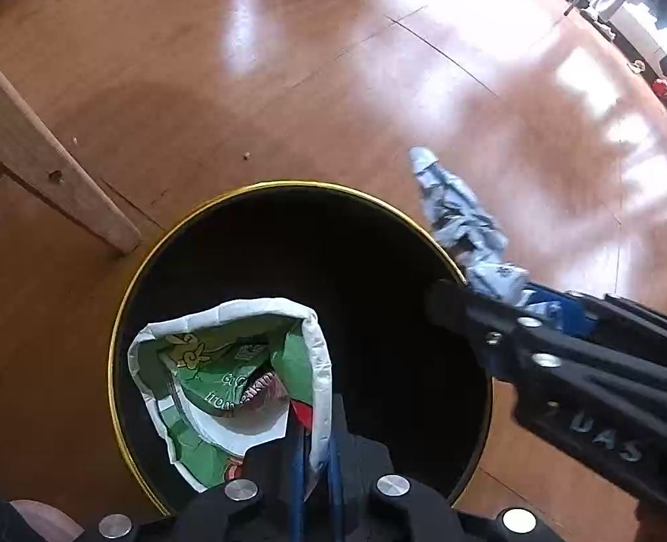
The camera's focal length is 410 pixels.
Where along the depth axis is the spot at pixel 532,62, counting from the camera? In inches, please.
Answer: Maybe 44.1 in.
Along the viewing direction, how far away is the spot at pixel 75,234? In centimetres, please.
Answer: The camera is 44.8 cm from the spot at pixel 75,234.
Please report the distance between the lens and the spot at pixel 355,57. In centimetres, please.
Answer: It's about 76.6 cm away.
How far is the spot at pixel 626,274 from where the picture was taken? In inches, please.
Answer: It's 33.0 in away.
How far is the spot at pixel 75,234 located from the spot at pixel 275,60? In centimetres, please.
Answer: About 47.9 cm apart.
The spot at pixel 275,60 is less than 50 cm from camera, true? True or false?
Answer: false
